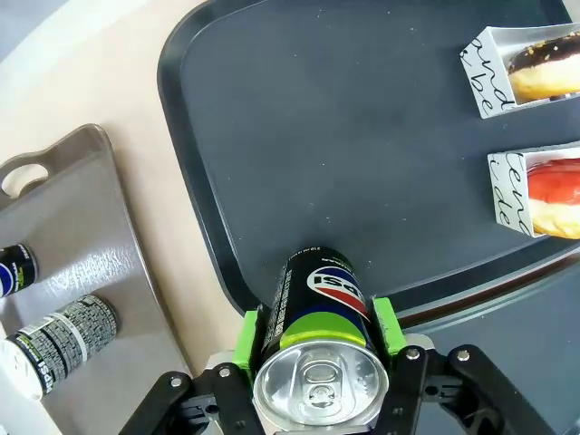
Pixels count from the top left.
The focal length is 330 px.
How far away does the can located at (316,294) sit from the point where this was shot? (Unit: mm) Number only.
165
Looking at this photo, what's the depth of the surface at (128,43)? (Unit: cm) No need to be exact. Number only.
23
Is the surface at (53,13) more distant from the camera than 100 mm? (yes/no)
yes
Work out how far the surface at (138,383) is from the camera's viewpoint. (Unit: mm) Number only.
284
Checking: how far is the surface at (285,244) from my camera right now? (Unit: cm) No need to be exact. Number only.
24
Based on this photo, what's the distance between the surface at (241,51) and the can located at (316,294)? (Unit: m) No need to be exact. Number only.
0.18
